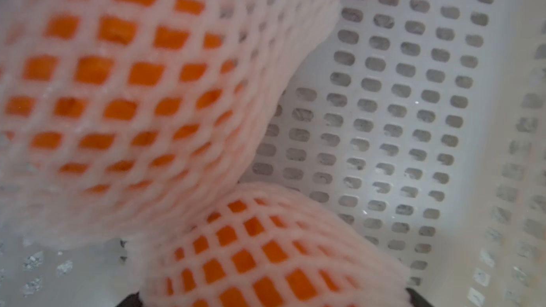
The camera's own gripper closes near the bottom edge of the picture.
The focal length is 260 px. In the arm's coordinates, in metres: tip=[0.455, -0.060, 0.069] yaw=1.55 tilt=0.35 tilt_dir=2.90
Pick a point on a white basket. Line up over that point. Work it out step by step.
White basket: at (454, 113)
Spot straight below the gripper: (264, 239)
Gap right in the picture ≈ 0.099 m
Gap up in the picture ≈ 0.063 m
Picture right, in the arm's axes = (cos(yaw), sin(yaw)) = (cos(1.55), sin(1.55)) = (0.021, 1.000)
Picture up, in the arm's axes = (-sin(yaw), cos(yaw)) = (-1.000, 0.021)
Move = gap right × picture right + gap up × picture up = 0.099 × (0.021, 1.000) + 0.063 × (-1.000, 0.021) = (-0.061, 0.100) m
Goal = tip + move = (0.455, -0.060) + (-0.061, 0.100) = (0.394, 0.040) m
Length of the move = √((-0.061)² + 0.100²) = 0.117 m
Lined up already (within 0.02 m)? 0.117 ≥ 0.02, so no
